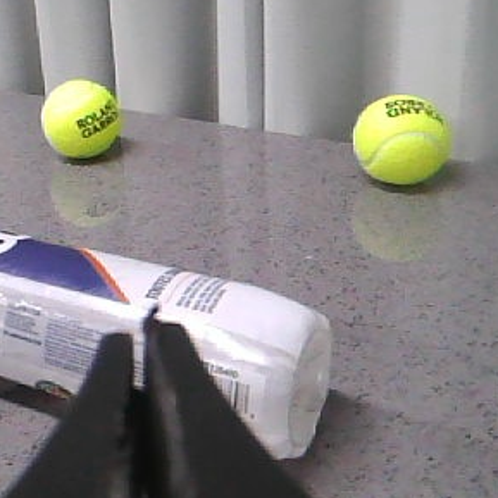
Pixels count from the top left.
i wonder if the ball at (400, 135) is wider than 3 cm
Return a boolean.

true

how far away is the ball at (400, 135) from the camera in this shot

About 59.9 cm.

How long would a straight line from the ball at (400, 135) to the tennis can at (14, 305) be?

That's roughly 32.5 cm.

